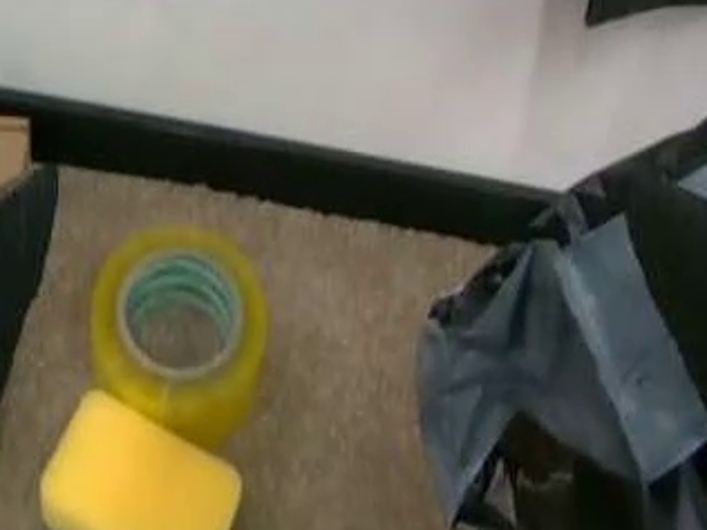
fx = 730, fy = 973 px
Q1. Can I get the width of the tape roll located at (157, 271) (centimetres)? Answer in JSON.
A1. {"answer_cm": 12}

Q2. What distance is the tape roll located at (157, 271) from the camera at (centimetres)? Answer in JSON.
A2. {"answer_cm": 53}

